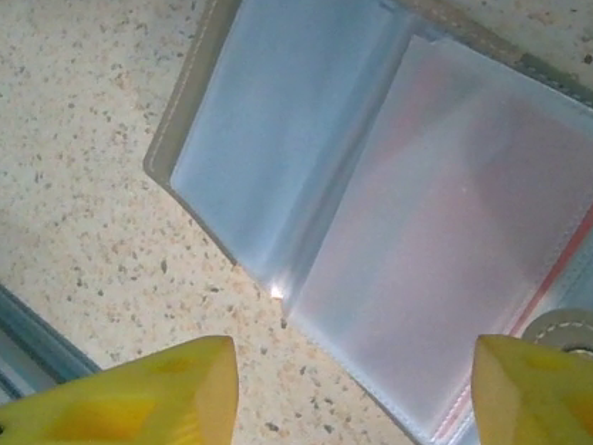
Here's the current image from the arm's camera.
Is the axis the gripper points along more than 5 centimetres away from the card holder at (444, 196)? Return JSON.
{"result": false}
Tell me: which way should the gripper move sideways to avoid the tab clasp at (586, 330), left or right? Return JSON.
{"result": "left"}
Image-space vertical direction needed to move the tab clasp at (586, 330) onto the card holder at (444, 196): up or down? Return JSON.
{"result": "up"}
